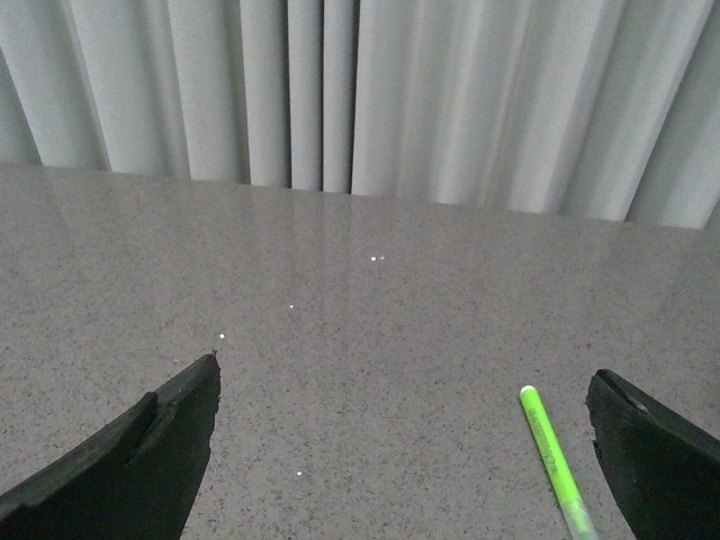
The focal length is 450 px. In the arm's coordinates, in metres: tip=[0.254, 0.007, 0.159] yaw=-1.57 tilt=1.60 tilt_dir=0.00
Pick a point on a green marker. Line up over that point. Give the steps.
Green marker: at (566, 484)
Going straight down, the gripper lands: below the picture
Gap right in the picture ≈ 0.137 m
Gap up in the picture ≈ 0.119 m
Picture right, in the arm's axes = (cos(yaw), sin(yaw)) = (cos(-1.57), sin(-1.57)) = (0.001, -1.000)
Picture up, in the arm's axes = (-sin(yaw), cos(yaw)) = (1.000, 0.001)
Move = gap right × picture right + gap up × picture up = 0.137 × (0.001, -1.000) + 0.119 × (1.000, 0.001) = (0.119, -0.137) m
Goal = tip + move = (0.254, 0.007) + (0.119, -0.137) = (0.373, -0.130) m
Distance to move = √(0.119² + (-0.137)²) = 0.181 m
Lined up before the move (within 0.02 m)? 0.181 ≥ 0.02, so no
